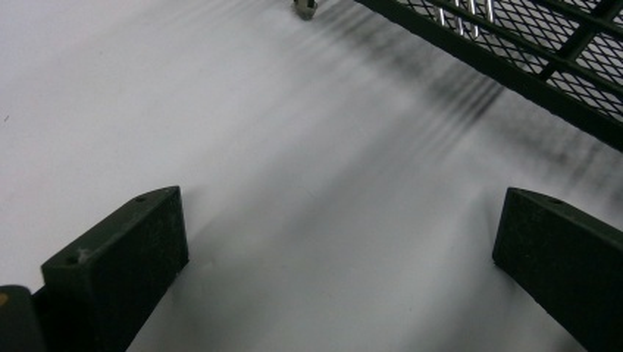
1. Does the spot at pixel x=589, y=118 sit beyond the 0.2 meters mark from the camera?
no
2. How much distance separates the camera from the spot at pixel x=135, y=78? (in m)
approx. 0.139 meters
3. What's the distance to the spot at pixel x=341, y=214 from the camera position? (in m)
approx. 0.113 meters
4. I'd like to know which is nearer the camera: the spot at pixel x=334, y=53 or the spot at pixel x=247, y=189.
the spot at pixel x=247, y=189
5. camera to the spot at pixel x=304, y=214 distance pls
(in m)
approx. 0.113 meters
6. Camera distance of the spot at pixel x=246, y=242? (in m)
approx. 0.109 meters
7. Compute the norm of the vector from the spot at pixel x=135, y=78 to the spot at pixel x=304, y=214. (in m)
approx. 0.097 meters
